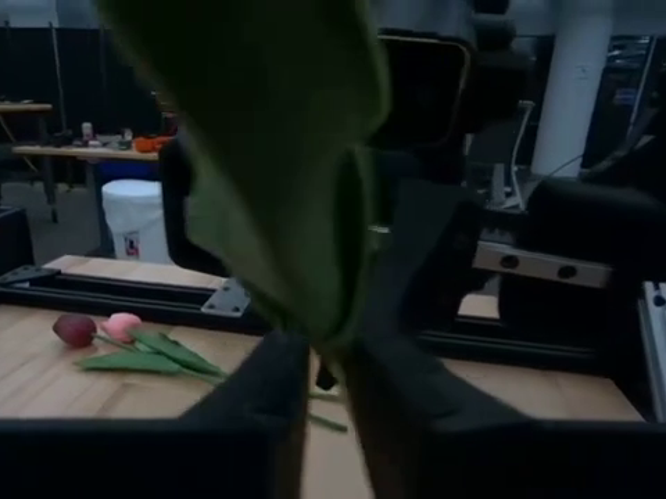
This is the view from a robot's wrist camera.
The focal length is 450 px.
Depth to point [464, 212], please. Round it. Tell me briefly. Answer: From the lens, point [464, 212] is about 0.16 metres away.
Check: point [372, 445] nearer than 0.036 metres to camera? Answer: nope
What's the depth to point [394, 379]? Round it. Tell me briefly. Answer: The distance between the lens and point [394, 379] is 0.07 metres.
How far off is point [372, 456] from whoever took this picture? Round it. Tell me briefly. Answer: In this image, the depth of point [372, 456] is roughly 0.08 metres.
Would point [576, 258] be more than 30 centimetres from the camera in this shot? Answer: nope
